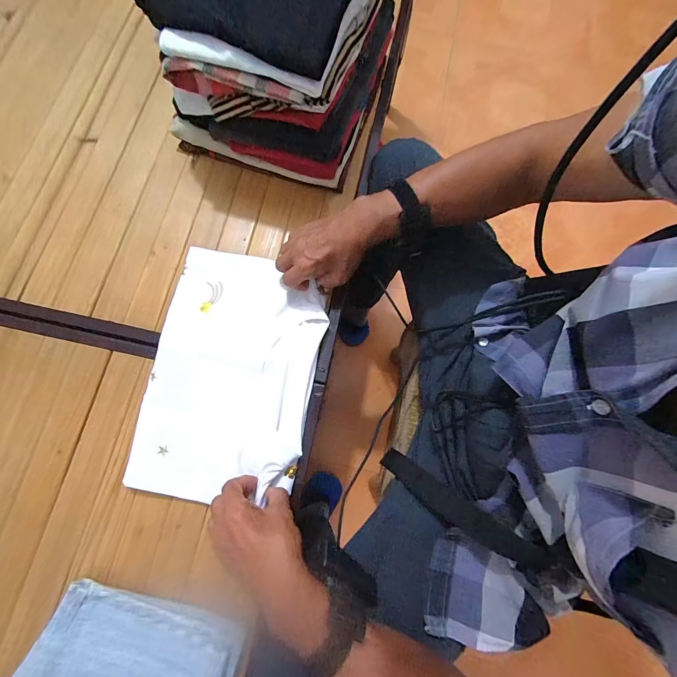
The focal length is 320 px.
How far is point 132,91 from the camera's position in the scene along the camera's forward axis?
55.3 centimetres

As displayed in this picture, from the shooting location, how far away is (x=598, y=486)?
0.24 metres

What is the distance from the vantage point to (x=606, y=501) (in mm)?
222

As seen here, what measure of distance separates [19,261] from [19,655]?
1.734 ft

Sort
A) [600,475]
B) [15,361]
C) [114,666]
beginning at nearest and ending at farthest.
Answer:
1. [600,475]
2. [114,666]
3. [15,361]

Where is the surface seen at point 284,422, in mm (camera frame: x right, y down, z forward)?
(-74, 115, 439)

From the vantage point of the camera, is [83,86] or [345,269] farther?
[83,86]

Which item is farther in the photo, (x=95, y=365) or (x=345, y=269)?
(x=95, y=365)

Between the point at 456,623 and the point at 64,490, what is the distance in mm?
515

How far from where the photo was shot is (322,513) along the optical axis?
2.225ft

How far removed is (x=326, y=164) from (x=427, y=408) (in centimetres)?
40.9

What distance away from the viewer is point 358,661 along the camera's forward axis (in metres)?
0.25

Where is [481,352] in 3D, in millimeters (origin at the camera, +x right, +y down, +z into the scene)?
(180, 18, 403)

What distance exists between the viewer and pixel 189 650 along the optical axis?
0.38m

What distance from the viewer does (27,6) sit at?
61.2 centimetres

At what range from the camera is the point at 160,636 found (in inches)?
15.09

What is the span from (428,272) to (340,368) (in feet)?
1.38

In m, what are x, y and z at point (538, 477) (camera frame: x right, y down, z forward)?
(0.185, 0.129, 0.297)

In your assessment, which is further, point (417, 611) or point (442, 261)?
point (442, 261)

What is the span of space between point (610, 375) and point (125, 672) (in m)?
0.60

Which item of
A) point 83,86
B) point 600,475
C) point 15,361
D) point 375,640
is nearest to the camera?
point 600,475

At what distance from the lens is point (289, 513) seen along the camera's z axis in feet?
1.16

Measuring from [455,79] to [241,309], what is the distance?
4.162ft
